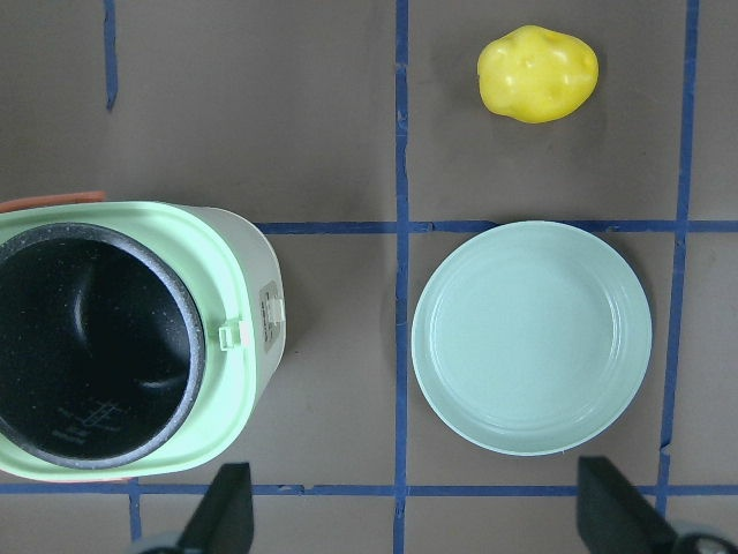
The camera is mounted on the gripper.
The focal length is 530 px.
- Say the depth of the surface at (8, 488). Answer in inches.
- 19.4 in
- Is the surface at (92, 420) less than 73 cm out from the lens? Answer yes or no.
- Yes
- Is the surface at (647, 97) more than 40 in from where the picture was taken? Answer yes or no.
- No
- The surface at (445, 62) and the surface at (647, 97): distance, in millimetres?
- 172 mm
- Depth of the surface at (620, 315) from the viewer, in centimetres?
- 45.6 cm
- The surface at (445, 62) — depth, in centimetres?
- 44.4 cm
